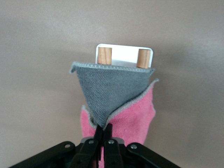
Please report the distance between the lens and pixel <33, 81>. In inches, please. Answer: Somewhere near 11.8 inches.
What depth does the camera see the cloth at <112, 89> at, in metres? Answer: Approximately 0.151 metres.
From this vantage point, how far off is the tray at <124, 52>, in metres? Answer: 0.254 metres.
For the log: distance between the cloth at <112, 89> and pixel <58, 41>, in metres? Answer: Approximately 0.184 metres.
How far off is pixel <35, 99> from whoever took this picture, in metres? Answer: Pixel <35, 99> sits about 0.313 metres away.
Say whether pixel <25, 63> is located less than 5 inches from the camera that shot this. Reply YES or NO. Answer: NO.
